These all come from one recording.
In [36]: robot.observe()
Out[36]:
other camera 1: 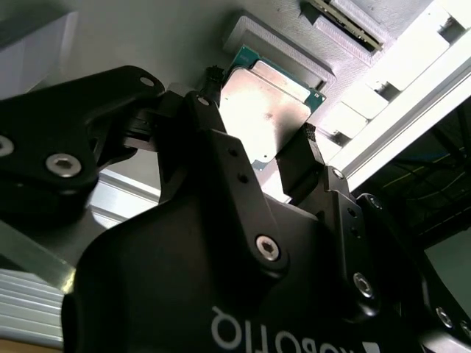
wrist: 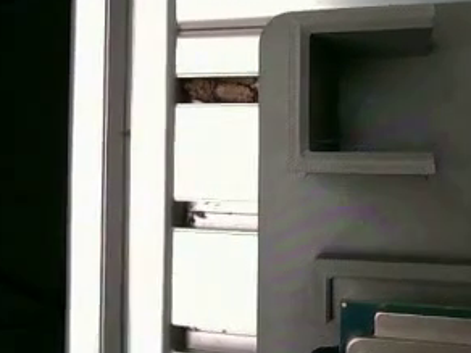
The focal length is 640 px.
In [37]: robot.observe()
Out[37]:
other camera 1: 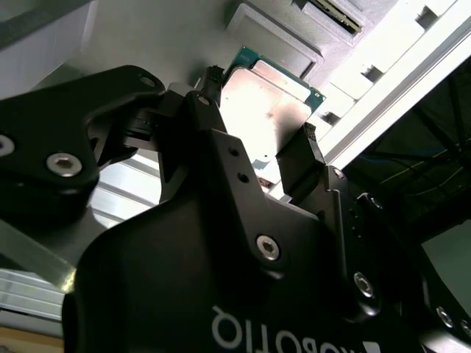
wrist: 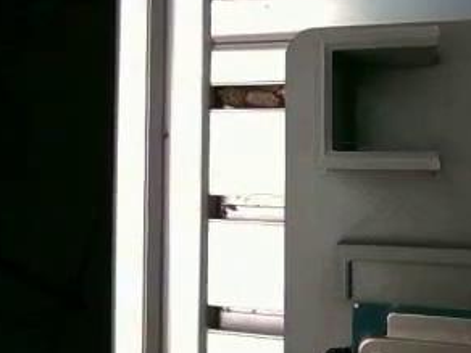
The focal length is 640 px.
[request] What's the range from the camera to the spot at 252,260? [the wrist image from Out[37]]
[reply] 223 mm
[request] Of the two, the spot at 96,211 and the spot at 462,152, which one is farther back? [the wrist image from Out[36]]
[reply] the spot at 96,211
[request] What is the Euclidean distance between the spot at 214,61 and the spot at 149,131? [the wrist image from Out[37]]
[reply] 35 mm
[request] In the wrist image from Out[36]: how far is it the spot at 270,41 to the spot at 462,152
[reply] 64 mm
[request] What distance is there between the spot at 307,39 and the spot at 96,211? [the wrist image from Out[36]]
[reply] 88 mm
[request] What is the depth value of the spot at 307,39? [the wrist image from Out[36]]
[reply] 164 mm
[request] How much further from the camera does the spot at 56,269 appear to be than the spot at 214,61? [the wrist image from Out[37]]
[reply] 963 mm
